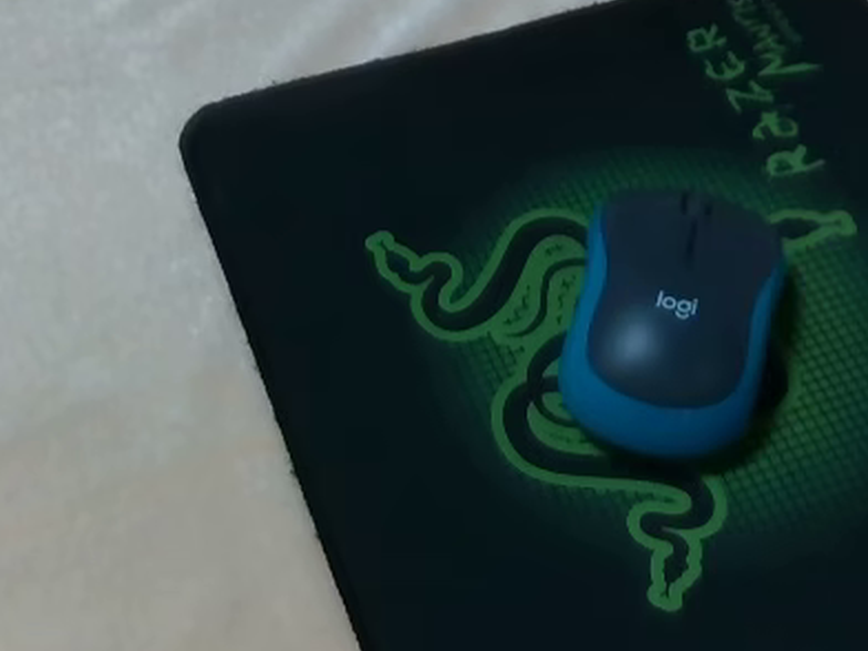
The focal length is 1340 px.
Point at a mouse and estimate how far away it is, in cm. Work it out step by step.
Position in the image: (676, 319)
Opposite edges: (577, 303), (766, 343)
Size in the image = √((766 - 577)² + (343 - 303)²) = 193 px
Actual size ≈ 5.2 cm
Distance = focal length · actual size / size in the image = 1340 · 5.2 / 193 = 36.1 cm
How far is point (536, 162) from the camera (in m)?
0.444
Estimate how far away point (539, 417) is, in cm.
39.4
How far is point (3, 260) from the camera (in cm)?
43.2
